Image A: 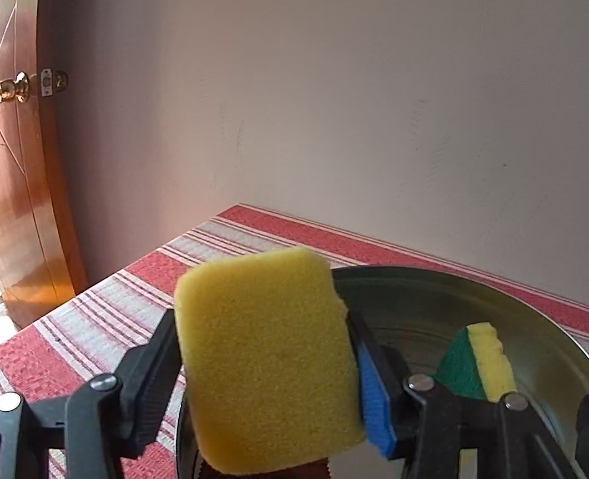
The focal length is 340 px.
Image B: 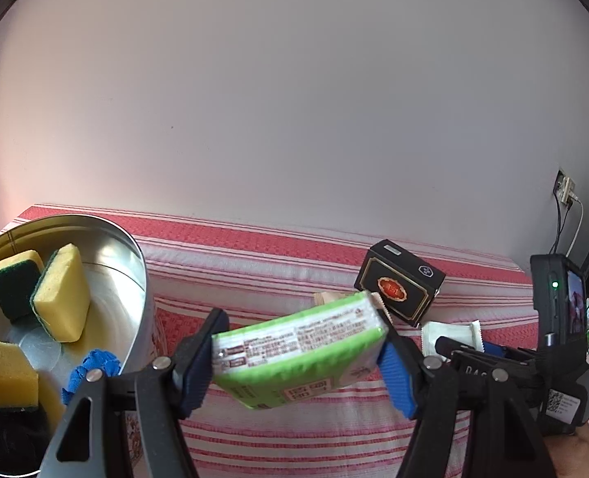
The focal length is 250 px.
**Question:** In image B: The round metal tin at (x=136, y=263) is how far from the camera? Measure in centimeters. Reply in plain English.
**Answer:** In camera coordinates, the round metal tin at (x=136, y=263) has a depth of 17.9cm.

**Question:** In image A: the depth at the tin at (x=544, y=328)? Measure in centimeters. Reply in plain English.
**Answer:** Seen from the camera, the tin at (x=544, y=328) lies at a depth of 19.9cm.

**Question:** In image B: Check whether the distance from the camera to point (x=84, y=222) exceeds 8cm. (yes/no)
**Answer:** yes

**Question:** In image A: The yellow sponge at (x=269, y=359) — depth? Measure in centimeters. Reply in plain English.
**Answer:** The yellow sponge at (x=269, y=359) has a depth from the camera of 9.0cm.

